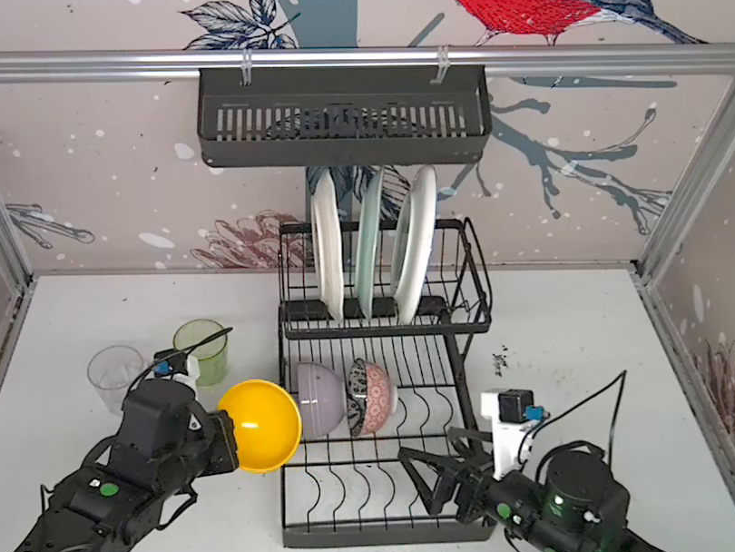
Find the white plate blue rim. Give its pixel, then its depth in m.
(415, 251), 0.770 m
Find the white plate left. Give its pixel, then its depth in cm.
(325, 227), 78.1 cm
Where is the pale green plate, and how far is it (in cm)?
(369, 224), 77.7 cm
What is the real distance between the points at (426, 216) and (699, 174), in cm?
62.9
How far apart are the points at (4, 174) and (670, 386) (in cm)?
115.7
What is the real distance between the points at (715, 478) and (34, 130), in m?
1.17
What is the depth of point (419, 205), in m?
0.78
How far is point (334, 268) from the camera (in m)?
0.77
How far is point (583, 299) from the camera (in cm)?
119.9
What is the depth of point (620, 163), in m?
1.10
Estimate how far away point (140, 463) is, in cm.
61.5
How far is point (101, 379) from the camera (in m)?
1.02
